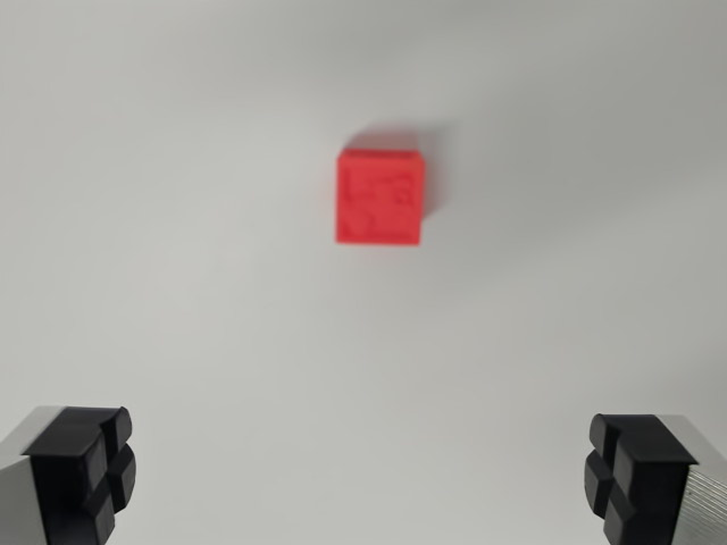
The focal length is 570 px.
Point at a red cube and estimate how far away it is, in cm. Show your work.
Pixel: (379, 181)
Opposite edges: (338, 195), (423, 198)
Size in pixels = sqrt((423 - 338)**2 + (198 - 195)**2) = 85 px
Physical size ~ 5.3 cm
Distance = focal length * physical size / size in pixels = 570 * 5.3 / 85 = 35.5 cm
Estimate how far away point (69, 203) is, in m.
0.412
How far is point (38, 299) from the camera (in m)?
0.433
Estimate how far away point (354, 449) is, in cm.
46.7
